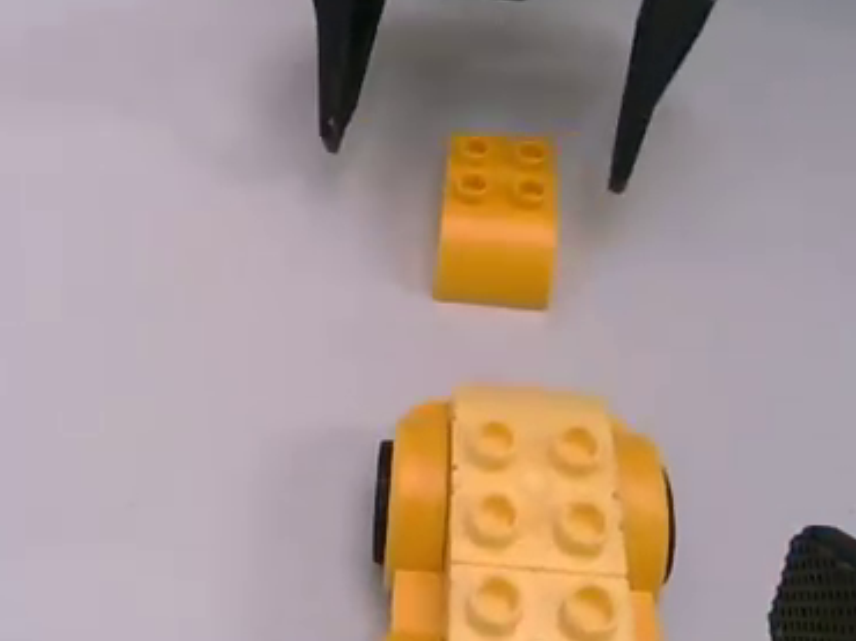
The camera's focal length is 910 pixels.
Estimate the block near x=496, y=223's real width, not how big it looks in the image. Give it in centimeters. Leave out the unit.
3.2

